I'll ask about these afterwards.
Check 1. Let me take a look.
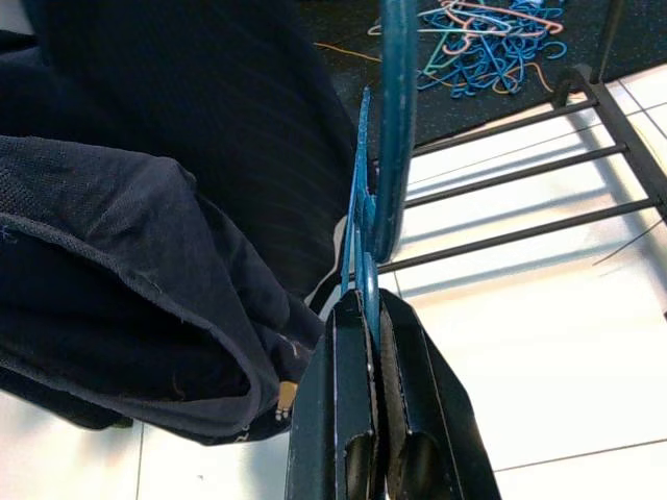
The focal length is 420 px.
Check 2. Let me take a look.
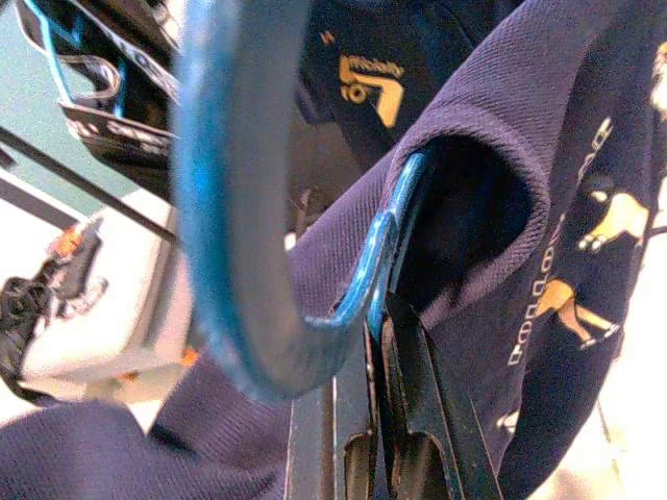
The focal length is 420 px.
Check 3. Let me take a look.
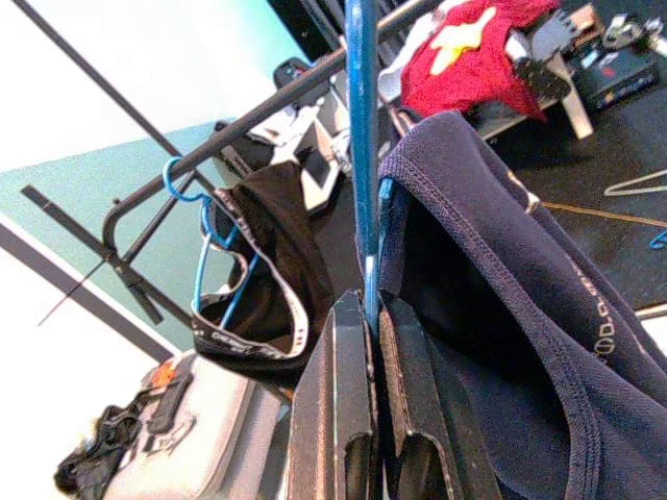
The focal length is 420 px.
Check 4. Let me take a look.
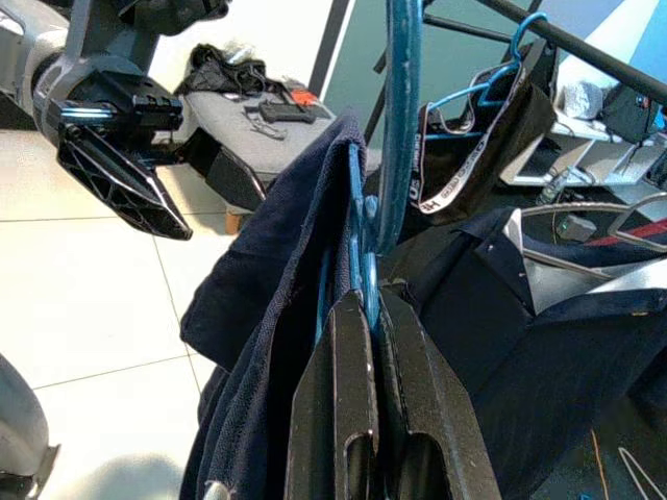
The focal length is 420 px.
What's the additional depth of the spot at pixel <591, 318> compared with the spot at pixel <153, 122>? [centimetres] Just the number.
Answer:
26.3
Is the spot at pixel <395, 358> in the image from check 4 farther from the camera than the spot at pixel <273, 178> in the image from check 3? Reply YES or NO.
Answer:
NO
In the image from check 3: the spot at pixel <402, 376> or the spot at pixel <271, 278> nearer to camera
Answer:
spot at pixel <402, 376>
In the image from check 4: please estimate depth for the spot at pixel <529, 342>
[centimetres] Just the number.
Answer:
52.8
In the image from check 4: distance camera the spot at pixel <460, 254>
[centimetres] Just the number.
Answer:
54.6
